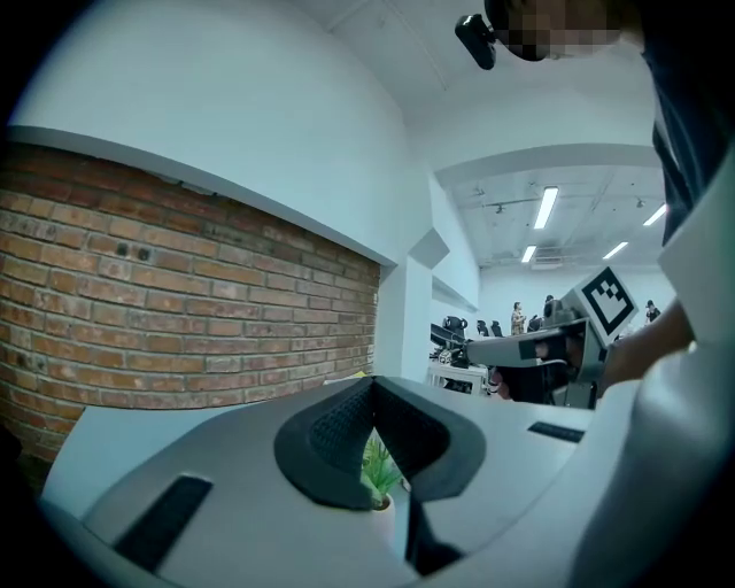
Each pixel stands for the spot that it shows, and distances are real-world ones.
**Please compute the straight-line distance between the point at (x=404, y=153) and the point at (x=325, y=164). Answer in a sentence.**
The vector from the point at (x=404, y=153) to the point at (x=325, y=164) has a length of 983mm.

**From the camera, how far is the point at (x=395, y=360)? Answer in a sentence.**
The camera sees the point at (x=395, y=360) at a depth of 931mm.

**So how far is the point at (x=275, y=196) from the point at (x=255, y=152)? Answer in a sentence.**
The straight-line distance between the point at (x=275, y=196) and the point at (x=255, y=152) is 163mm.

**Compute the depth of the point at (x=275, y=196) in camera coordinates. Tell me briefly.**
The point at (x=275, y=196) lies at roughly 455mm from the camera.

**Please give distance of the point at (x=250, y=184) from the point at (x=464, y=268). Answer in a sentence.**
The vector from the point at (x=250, y=184) to the point at (x=464, y=268) has a length of 3069mm.

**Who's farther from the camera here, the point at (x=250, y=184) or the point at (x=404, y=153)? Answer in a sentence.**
Between the point at (x=250, y=184) and the point at (x=404, y=153), the one lying at greater depth is the point at (x=404, y=153).

